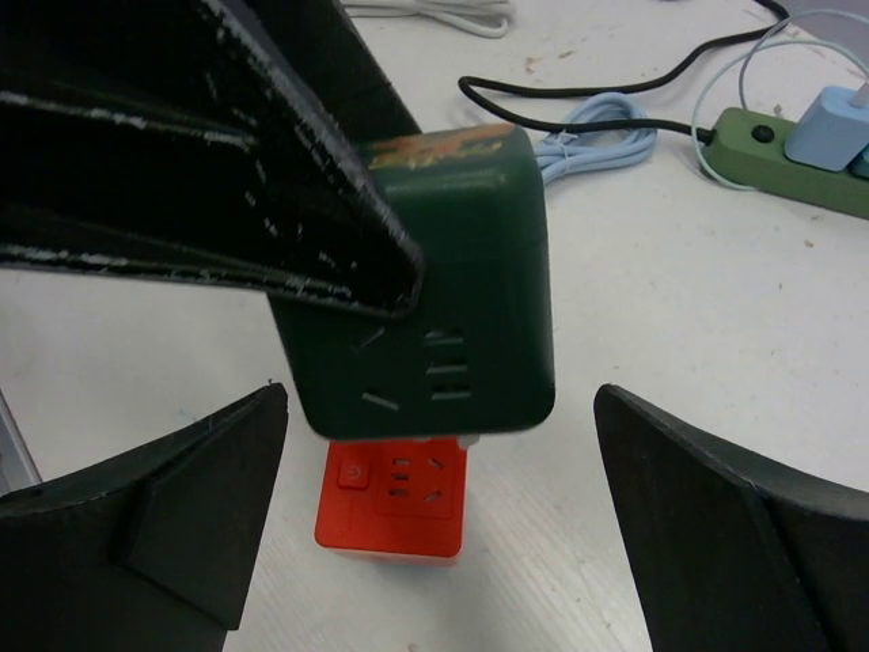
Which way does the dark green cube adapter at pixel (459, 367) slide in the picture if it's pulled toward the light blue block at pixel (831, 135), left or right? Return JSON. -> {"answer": "right"}
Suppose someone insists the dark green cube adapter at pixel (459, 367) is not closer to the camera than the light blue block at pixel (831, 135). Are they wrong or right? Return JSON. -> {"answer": "wrong"}
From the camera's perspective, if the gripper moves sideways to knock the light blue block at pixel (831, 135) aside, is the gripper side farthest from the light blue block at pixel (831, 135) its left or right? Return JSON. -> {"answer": "left"}
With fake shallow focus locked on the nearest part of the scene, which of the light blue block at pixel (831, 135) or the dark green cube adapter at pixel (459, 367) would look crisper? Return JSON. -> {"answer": "the dark green cube adapter"}
